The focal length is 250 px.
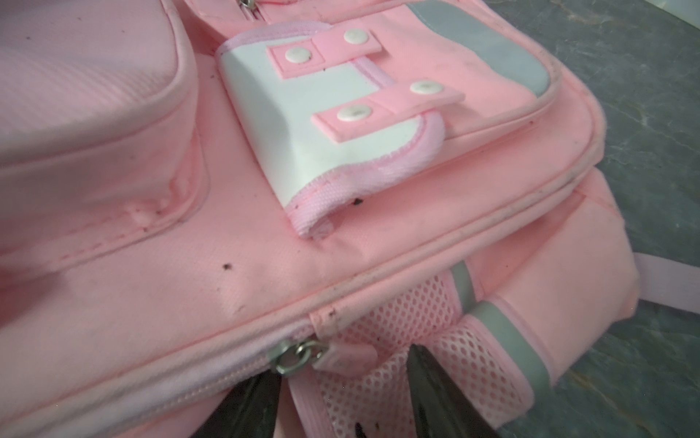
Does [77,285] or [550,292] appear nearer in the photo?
[77,285]

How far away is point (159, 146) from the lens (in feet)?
0.228

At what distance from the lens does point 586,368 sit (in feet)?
0.434

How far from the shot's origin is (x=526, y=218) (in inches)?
3.97

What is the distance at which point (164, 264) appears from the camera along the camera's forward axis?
0.231ft

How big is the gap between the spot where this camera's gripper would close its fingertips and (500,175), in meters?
0.096

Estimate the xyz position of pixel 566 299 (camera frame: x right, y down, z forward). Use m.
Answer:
(0.094, 0.032, 0.102)

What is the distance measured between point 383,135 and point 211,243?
0.216 ft

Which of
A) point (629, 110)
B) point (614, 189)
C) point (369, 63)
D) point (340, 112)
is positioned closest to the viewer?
point (340, 112)

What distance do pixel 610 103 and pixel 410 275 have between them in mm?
239

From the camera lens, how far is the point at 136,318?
6.5cm

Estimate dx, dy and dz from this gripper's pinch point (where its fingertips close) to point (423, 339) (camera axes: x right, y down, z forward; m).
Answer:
(0.033, -0.006, 0.000)

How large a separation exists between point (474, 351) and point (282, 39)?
16.2 centimetres

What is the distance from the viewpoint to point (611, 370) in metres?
0.131

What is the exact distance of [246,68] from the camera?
0.378 feet

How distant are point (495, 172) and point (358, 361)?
90 millimetres

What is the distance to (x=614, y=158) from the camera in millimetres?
174

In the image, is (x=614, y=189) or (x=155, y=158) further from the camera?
(x=614, y=189)

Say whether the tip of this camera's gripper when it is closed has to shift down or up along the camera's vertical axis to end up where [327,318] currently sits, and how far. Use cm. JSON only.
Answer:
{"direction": "up", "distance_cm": 2.2}

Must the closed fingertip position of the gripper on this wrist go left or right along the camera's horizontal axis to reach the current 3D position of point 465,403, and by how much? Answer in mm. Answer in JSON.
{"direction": "right", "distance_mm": 33}

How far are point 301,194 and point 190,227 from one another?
0.118ft

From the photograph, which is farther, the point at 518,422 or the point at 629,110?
the point at 629,110

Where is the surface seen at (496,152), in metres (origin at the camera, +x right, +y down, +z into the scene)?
(0.069, -0.027, 0.109)

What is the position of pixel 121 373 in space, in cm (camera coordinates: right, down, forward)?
(-5.6, 3.7, 6.1)

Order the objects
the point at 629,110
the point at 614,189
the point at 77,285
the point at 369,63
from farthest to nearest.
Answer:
the point at 629,110 > the point at 614,189 > the point at 369,63 > the point at 77,285

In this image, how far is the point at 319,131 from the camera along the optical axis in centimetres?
9.0

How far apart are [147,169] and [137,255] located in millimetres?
23
